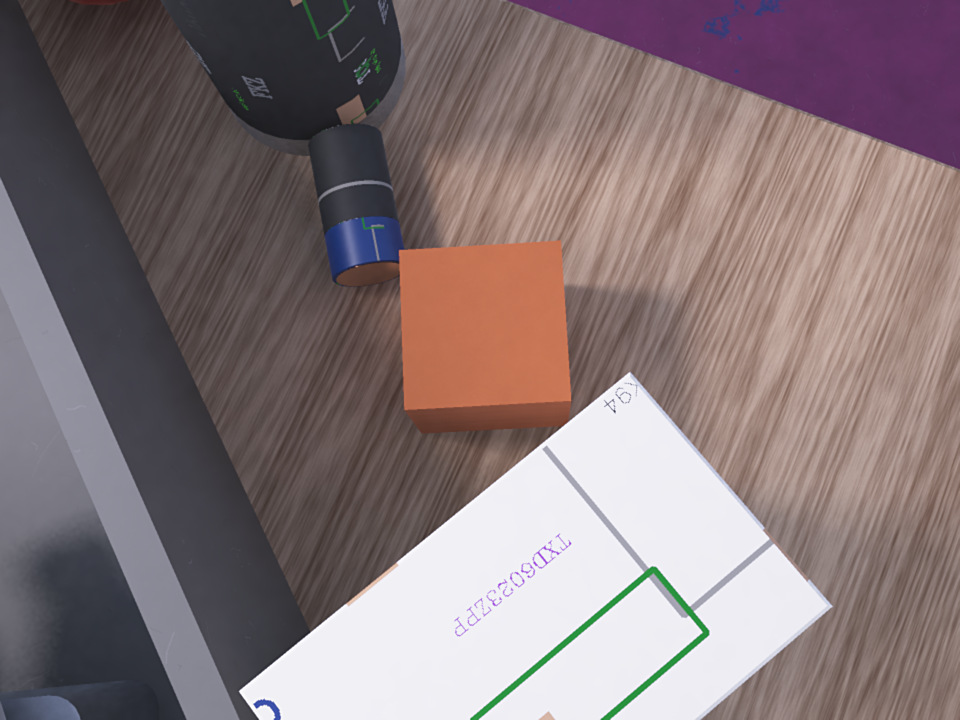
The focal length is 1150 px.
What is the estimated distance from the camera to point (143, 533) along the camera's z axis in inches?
10.57

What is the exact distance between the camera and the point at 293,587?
15.08 inches

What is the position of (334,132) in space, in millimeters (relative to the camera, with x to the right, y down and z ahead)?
(-49, -77, 388)

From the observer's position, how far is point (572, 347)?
0.40m

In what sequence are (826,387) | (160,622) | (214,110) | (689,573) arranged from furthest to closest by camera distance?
(214,110) → (826,387) → (160,622) → (689,573)

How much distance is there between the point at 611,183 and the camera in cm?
40.6

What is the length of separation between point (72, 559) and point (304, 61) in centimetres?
18.2

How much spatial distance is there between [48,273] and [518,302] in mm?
134

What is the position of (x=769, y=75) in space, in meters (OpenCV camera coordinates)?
(0.312, -0.307, 1.238)

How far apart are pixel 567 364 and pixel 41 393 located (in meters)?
0.19

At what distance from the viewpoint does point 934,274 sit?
393 mm

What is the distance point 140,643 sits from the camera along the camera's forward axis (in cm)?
37.9

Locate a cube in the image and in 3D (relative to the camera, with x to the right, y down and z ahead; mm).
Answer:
[484,337], at (1, -7, 346)

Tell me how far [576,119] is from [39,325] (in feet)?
0.68

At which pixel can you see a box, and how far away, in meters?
(563, 594), 0.218 meters

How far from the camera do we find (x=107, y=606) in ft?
1.25

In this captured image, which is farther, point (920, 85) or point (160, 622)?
point (920, 85)

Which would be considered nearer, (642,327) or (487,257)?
(487,257)

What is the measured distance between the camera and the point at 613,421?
22.4 centimetres
